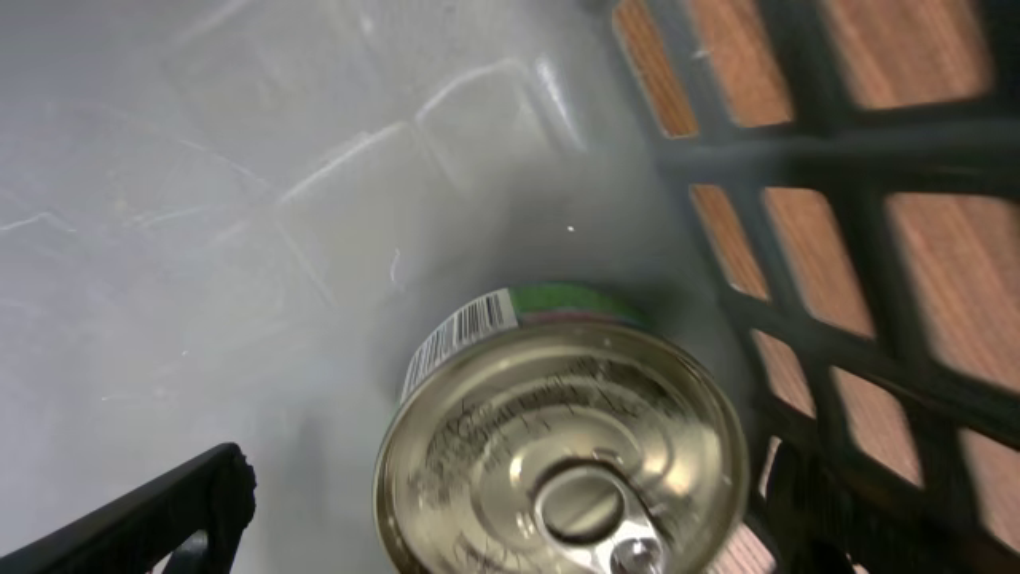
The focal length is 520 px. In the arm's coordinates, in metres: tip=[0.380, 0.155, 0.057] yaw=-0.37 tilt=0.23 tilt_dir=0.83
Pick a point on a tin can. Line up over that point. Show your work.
Tin can: at (561, 467)
Going straight down, the gripper lands at: (503, 454)
Error right in the image ≈ 0.011 m
Error up in the image ≈ -0.002 m
Image right, in the arm's axes = (cos(yaw), sin(yaw)) = (cos(-0.37), sin(-0.37)) = (0.932, -0.362)
Image up, in the arm's axes = (-sin(yaw), cos(yaw)) = (0.362, 0.932)
Move = error right * image right + error up * image up = 0.011 * (0.932, -0.362) + (-0.002) * (0.362, 0.932) = (0.010, -0.006) m
New position = tip + move = (0.380, 0.155) + (0.010, -0.006) = (0.390, 0.149) m
Length of the move = sqrt(0.010^2 + (-0.006)^2) = 0.012 m
Lined up before moving (within 0.02 m)? 0.012 < 0.02, so yes
